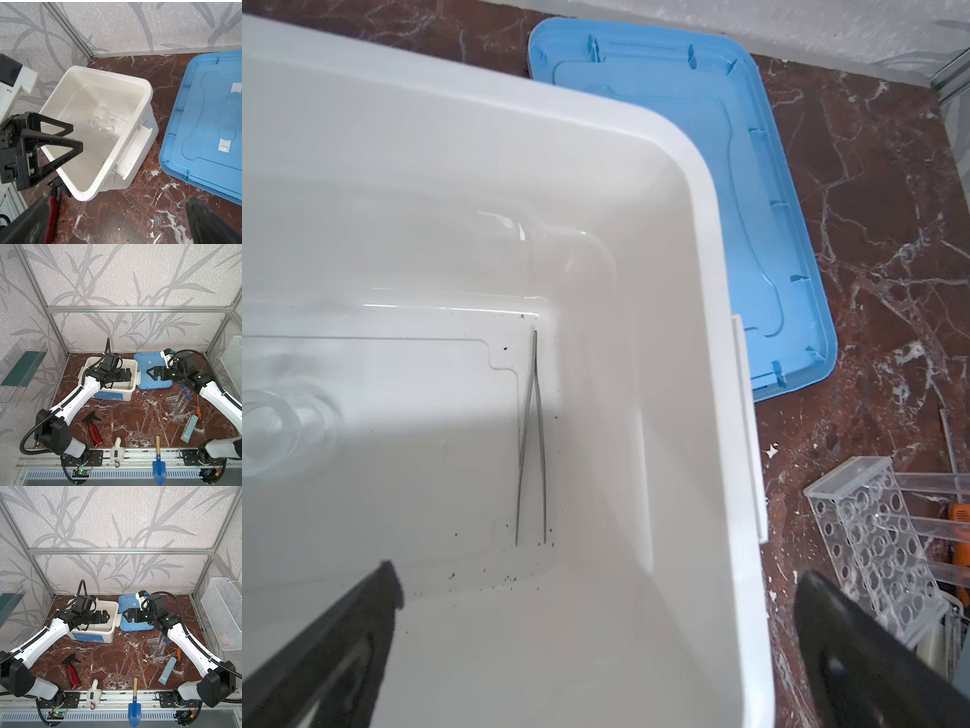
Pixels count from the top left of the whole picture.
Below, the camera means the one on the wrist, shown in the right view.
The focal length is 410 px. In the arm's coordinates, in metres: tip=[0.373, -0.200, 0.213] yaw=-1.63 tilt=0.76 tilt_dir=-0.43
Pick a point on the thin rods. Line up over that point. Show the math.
Thin rods: pixel (525, 442)
Going straight down, the gripper lands at: (491, 512)
Offset right in the picture ≈ 0.020 m
Offset up in the picture ≈ 0.044 m
Picture right, in the arm's axes = (cos(yaw), sin(yaw)) = (cos(-1.63), sin(-1.63)) = (-0.059, -0.998)
Picture up, in the arm's axes = (-sin(yaw), cos(yaw)) = (0.998, -0.059)
Move = offset right × picture right + offset up × picture up = 0.020 × (-0.059, -0.998) + 0.044 × (0.998, -0.059) = (0.043, -0.023) m
Goal = tip + move = (0.373, -0.200) + (0.043, -0.023) = (0.416, -0.223) m
Length of the move = √(0.043² + (-0.023)²) = 0.049 m
Lined up before the move (within 0.02 m)? 0.049 ≥ 0.02, so no
